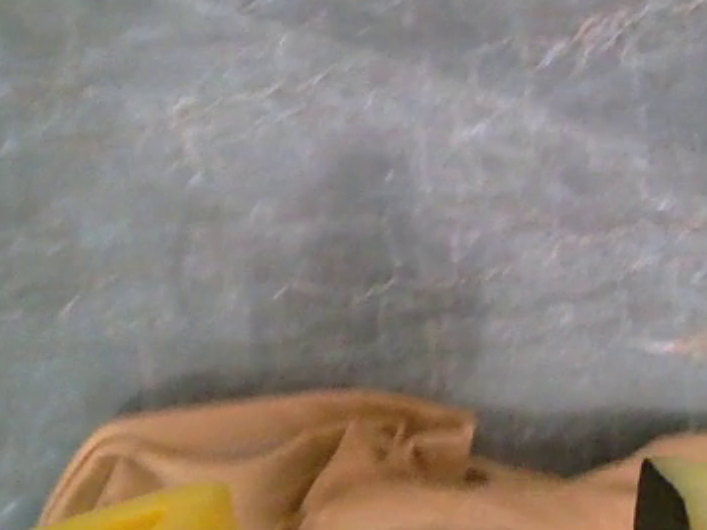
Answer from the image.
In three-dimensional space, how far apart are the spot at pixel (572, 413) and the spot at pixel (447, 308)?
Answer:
about 1.8 in
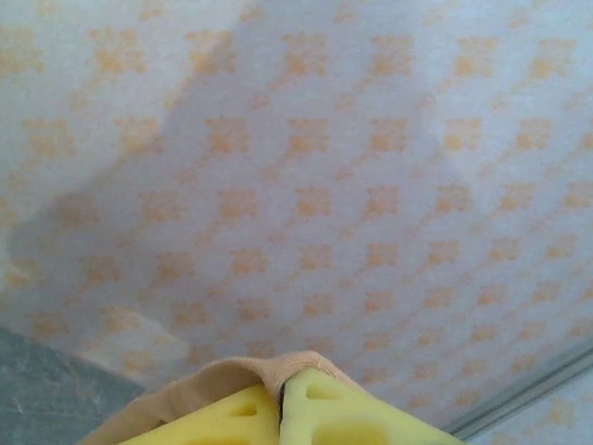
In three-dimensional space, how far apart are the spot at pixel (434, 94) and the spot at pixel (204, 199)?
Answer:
about 11.4 in
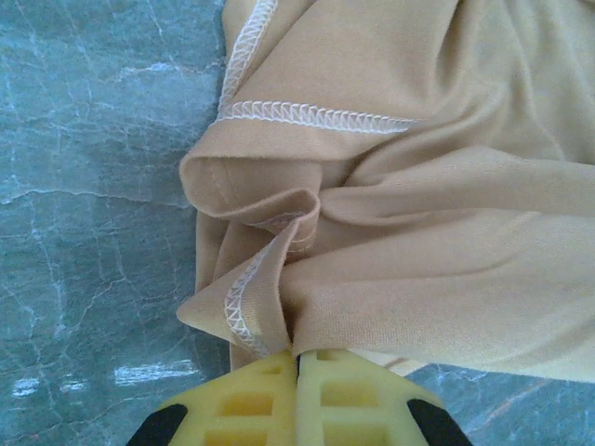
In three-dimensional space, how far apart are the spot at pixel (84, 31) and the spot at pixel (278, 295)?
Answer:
about 3.7 in
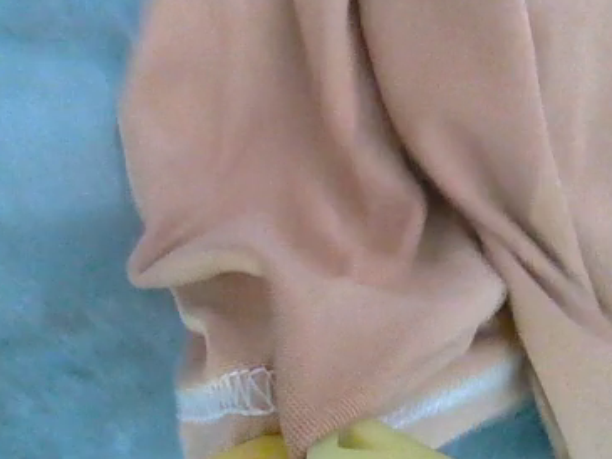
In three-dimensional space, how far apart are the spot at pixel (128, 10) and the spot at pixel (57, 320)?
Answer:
about 3.3 in
